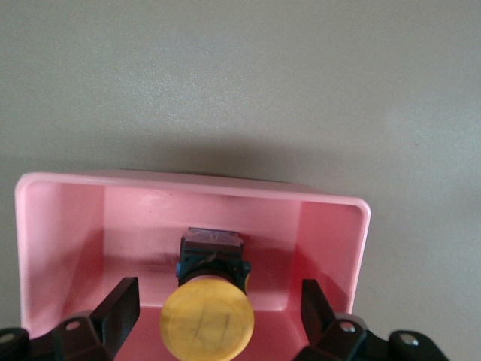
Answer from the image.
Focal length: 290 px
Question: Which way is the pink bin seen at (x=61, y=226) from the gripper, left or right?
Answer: left

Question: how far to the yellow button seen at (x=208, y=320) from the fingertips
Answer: roughly 4.9cm

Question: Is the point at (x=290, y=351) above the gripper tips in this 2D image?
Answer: no

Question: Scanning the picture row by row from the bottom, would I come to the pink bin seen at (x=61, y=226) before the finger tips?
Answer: no

